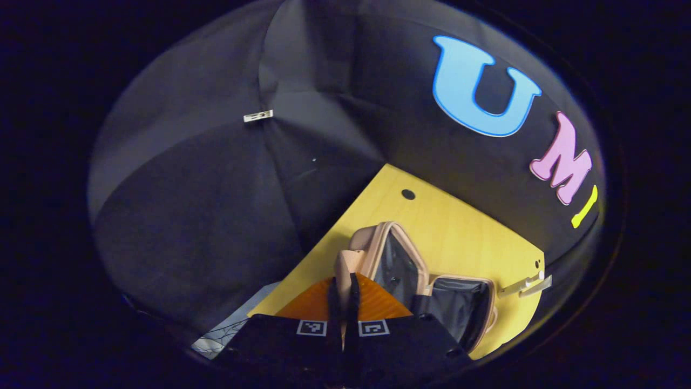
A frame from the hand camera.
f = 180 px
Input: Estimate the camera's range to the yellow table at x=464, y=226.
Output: 19.0 inches.
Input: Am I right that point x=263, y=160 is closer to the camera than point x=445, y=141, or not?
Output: No.
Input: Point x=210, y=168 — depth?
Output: 15.0 inches.
